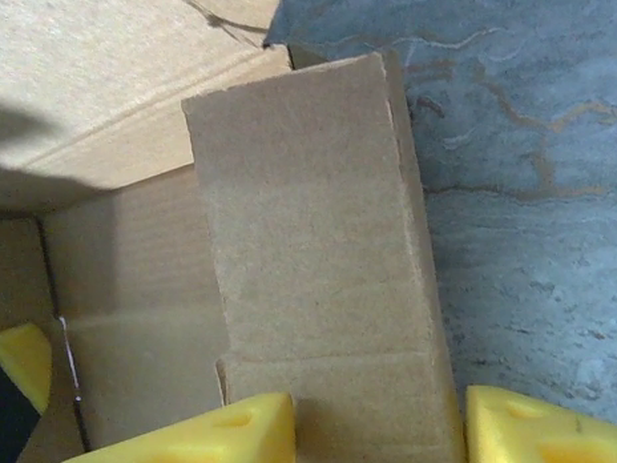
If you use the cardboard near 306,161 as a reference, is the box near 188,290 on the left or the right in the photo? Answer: left
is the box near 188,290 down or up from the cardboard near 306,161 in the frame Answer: down
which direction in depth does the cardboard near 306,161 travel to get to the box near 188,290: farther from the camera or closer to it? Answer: farther
